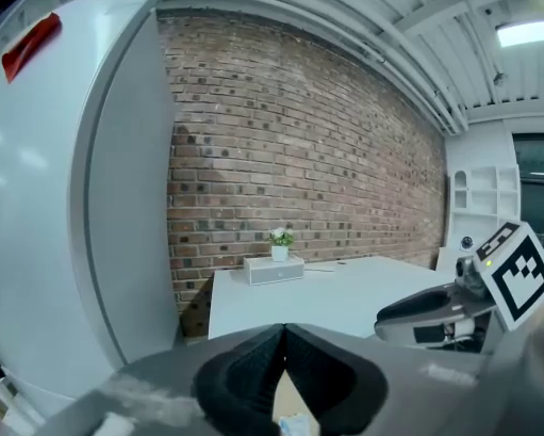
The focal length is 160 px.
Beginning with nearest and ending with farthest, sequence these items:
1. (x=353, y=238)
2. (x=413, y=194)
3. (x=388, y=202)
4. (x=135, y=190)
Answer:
1. (x=135, y=190)
2. (x=353, y=238)
3. (x=388, y=202)
4. (x=413, y=194)

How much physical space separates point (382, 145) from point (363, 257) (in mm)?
922

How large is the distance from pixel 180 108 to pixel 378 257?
60.97 inches

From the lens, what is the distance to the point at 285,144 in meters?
0.845

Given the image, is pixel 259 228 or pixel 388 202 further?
pixel 388 202

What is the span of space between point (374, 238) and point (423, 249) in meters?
1.079

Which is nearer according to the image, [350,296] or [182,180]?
[350,296]

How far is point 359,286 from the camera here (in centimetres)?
57.1

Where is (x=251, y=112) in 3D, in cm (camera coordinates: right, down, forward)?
(-10.8, -55.6, 78.2)

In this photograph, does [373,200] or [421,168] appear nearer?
[373,200]

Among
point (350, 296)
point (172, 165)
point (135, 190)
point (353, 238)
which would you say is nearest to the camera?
point (135, 190)

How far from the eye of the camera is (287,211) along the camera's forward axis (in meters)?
0.856

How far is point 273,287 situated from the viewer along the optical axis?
22.34 inches

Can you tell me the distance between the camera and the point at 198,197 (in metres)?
0.715

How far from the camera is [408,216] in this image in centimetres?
126.6

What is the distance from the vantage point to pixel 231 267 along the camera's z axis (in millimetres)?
763

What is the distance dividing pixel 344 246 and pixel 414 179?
1176 millimetres

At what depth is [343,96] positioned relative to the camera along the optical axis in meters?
0.974

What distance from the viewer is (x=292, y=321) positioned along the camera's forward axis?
0.362 m

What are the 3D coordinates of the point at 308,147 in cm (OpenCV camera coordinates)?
(20.3, -40.9, 88.9)

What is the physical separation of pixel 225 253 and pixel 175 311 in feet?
1.175

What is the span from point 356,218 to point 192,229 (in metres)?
0.998

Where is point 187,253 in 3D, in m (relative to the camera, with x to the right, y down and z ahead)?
(-0.398, 0.157, 0.698)
